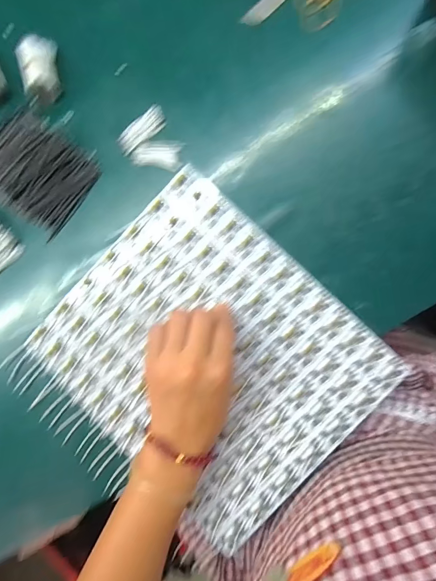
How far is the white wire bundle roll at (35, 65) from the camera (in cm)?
33.4
